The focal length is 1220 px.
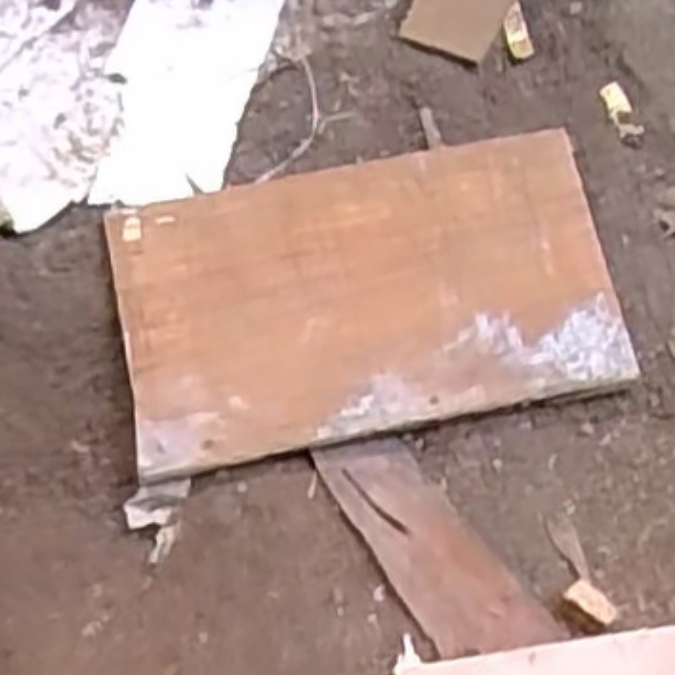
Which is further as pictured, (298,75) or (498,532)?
(298,75)

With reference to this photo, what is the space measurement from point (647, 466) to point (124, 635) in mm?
271

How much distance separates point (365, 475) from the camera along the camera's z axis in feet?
2.07

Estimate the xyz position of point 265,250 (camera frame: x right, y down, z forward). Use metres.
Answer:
(-0.040, -0.049, 0.682)

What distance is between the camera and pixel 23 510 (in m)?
0.66

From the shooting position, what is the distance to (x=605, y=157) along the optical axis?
2.363 feet

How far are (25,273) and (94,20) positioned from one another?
0.660 feet

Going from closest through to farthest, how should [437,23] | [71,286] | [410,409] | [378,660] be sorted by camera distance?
1. [378,660]
2. [410,409]
3. [71,286]
4. [437,23]

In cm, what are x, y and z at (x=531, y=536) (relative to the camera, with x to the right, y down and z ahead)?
(9.5, 9.8, 59.9)

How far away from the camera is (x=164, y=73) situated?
78.5 cm

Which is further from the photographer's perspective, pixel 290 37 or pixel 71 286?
pixel 290 37

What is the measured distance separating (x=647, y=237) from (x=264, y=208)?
22.2 centimetres

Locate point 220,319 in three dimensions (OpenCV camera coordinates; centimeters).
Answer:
(-6.3, -1.0, 66.6)

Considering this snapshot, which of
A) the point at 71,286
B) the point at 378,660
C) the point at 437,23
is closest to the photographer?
the point at 378,660

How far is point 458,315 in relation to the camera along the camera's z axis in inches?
25.73

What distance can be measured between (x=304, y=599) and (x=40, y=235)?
0.28 m

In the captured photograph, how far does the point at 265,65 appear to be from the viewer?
77.4cm

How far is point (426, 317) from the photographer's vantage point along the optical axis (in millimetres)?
654

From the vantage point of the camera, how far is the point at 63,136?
761 millimetres

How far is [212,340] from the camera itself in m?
0.66

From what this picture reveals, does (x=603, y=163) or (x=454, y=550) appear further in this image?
(x=603, y=163)

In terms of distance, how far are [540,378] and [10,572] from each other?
28.7 centimetres

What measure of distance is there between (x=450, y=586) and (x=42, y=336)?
275 millimetres
